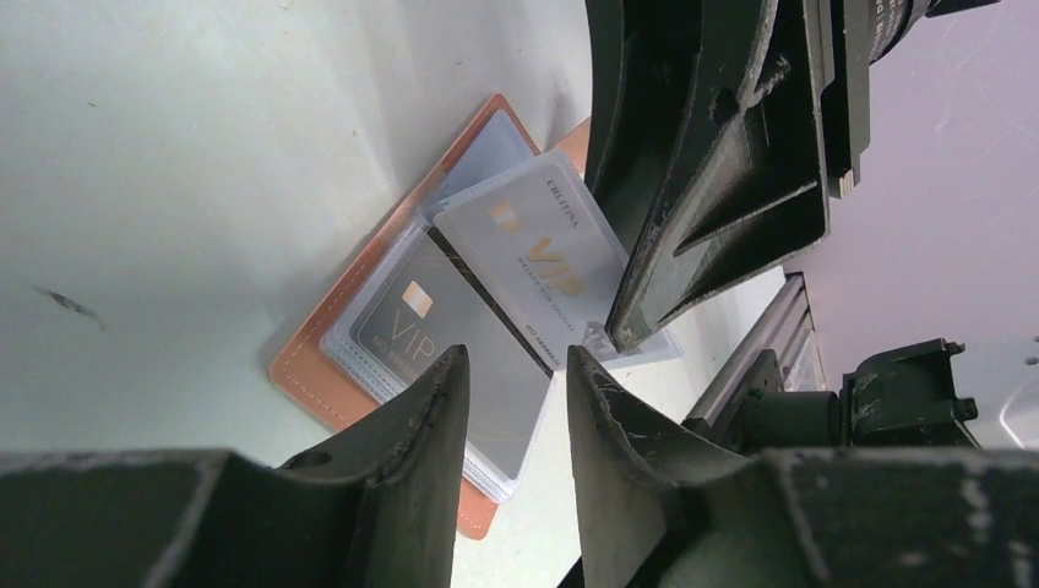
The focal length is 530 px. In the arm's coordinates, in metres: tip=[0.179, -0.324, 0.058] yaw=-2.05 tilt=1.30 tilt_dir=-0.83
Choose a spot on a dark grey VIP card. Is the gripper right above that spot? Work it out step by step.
Dark grey VIP card: pixel (434, 311)
Where the gripper would land: (402, 371)
Error right in the picture: about 0.004 m
Error up in the picture: about 0.020 m
Picture right, in the arm's axes = (cos(yaw), sin(yaw)) = (cos(-2.05), sin(-2.05)) = (-0.461, -0.887)
Picture up, in the arm's axes = (-sin(yaw), cos(yaw)) = (0.887, -0.461)
Move = error right * picture right + error up * picture up = 0.004 * (-0.461, -0.887) + 0.020 * (0.887, -0.461) = (0.016, -0.013) m
Goal = tip + move = (0.179, -0.324) + (0.016, -0.013) = (0.195, -0.337) m
Length of the move = sqrt(0.016^2 + (-0.013)^2) = 0.021 m
Lined up (within 0.02 m)? 0.021 >= 0.02, so no
